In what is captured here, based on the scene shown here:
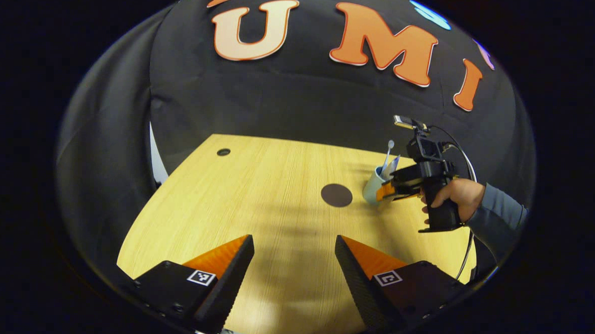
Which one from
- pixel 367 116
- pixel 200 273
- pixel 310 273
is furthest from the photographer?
pixel 367 116

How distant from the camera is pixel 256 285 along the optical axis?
20.5cm

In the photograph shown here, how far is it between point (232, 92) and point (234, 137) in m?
0.217

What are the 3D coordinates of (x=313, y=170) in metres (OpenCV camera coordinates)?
(0.051, 0.011, 0.508)

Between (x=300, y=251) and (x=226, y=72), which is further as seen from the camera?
(x=226, y=72)

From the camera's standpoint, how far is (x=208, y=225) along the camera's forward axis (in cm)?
29.4

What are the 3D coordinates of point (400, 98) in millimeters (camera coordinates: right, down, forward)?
(380, -286, 452)

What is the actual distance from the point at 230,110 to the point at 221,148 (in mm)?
175

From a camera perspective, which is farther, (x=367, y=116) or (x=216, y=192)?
(x=367, y=116)

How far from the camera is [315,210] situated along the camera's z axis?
1.232ft

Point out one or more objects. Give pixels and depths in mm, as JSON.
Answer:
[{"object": "cup", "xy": [373, 186], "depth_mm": 386}, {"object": "desktop", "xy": [255, 196], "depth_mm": 390}, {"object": "coaster", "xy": [337, 195], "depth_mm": 422}]

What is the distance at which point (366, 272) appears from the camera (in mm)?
76

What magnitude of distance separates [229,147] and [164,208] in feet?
1.131

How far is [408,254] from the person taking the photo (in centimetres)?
25.7

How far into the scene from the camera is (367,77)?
41.8 centimetres

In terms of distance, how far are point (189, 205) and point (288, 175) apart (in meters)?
0.295

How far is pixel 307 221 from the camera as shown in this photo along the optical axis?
1.131 feet

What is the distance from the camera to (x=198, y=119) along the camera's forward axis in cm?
57.2
